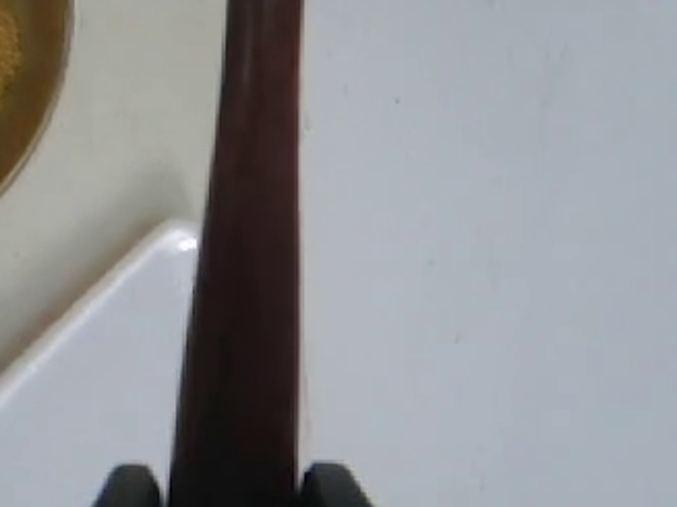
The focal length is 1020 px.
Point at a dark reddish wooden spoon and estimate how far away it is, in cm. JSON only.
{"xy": [234, 439], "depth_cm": 10.7}
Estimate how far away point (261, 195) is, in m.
0.112
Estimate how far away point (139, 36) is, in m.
0.474
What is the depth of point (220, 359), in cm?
10.9
